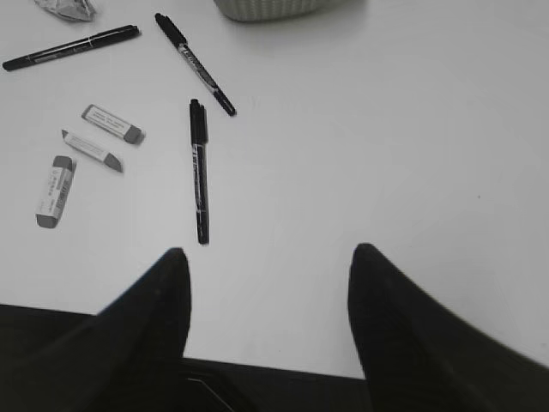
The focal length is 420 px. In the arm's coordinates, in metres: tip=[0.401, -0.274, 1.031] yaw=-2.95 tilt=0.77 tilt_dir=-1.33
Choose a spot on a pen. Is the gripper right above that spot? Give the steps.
Pen: pixel (166, 25)
Going straight down, the gripper lands at: (281, 317)
Offset right in the picture ≈ -0.114 m
Offset up in the picture ≈ 0.291 m
Picture right, in the arm's axes = (cos(yaw), sin(yaw)) = (cos(-2.95), sin(-2.95)) = (-0.982, -0.190)
Picture up, in the arm's axes = (-sin(yaw), cos(yaw)) = (0.190, -0.982)
Move = offset right × picture right + offset up × picture up = -0.114 × (-0.982, -0.190) + 0.291 × (0.190, -0.982) = (0.167, -0.264) m
Target = tip + move = (0.401, -0.274) + (0.167, -0.264) = (0.568, -0.538) m
Length of the move = √(0.167² + (-0.264)²) = 0.312 m
Lined up (within 0.02 m)? 0.312 ≥ 0.02, so no
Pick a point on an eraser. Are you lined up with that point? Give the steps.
Eraser: pixel (124, 130)
Going straight down, the gripper lands at: (281, 317)
Offset right in the picture ≈ -0.145 m
Offset up in the picture ≈ 0.171 m
Picture right, in the arm's axes = (cos(yaw), sin(yaw)) = (cos(-2.95), sin(-2.95)) = (-0.982, -0.190)
Picture up, in the arm's axes = (-sin(yaw), cos(yaw)) = (0.190, -0.982)
Move = offset right × picture right + offset up × picture up = -0.145 × (-0.982, -0.190) + 0.171 × (0.190, -0.982) = (0.175, -0.140) m
Target = tip + move = (0.401, -0.274) + (0.175, -0.140) = (0.576, -0.414) m
Length of the move = √(0.175² + (-0.140)²) = 0.224 m
Lined up (within 0.02 m)? 0.224 ≥ 0.02, so no
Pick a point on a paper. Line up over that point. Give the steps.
Paper: pixel (73, 15)
Going straight down, the gripper lands at: (281, 317)
Offset right in the picture ≈ -0.211 m
Offset up in the picture ≈ 0.305 m
Picture right, in the arm's axes = (cos(yaw), sin(yaw)) = (cos(-2.95), sin(-2.95)) = (-0.982, -0.190)
Picture up, in the arm's axes = (-sin(yaw), cos(yaw)) = (0.190, -0.982)
Move = offset right × picture right + offset up × picture up = -0.211 × (-0.982, -0.190) + 0.305 × (0.190, -0.982) = (0.265, -0.259) m
Target = tip + move = (0.401, -0.274) + (0.265, -0.259) = (0.666, -0.533) m
Length of the move = √(0.265² + (-0.259)²) = 0.371 m
Lined up already (within 0.02 m)? 0.371 ≥ 0.02, so no
